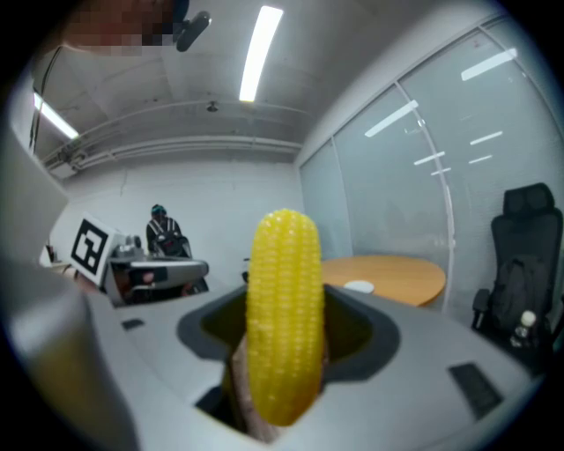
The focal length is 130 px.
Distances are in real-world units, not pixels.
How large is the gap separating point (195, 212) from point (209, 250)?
2.476 feet

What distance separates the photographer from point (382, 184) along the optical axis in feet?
3.70

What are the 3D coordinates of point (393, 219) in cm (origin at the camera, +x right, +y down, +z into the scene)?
(103.0, -1.9, 105.3)

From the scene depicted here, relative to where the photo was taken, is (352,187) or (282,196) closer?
(352,187)

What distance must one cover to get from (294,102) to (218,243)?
315.4 cm

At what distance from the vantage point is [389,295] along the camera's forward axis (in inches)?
18.43

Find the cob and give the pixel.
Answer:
(285, 318)

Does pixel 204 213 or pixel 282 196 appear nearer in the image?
pixel 204 213

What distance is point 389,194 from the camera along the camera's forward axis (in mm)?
1073

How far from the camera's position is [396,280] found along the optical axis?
58.3cm

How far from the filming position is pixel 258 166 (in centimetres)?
267.6

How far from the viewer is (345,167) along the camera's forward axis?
155.9 centimetres

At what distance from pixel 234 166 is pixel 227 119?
1090 mm

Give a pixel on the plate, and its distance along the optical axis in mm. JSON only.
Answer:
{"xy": [359, 286], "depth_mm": 615}

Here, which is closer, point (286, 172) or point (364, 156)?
point (364, 156)

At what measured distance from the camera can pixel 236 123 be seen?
7.701 ft

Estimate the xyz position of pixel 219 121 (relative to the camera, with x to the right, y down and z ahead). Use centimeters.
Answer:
(-135.3, -208.2, 221.7)

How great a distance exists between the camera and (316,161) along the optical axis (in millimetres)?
2123

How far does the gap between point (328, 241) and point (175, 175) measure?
10.121 feet
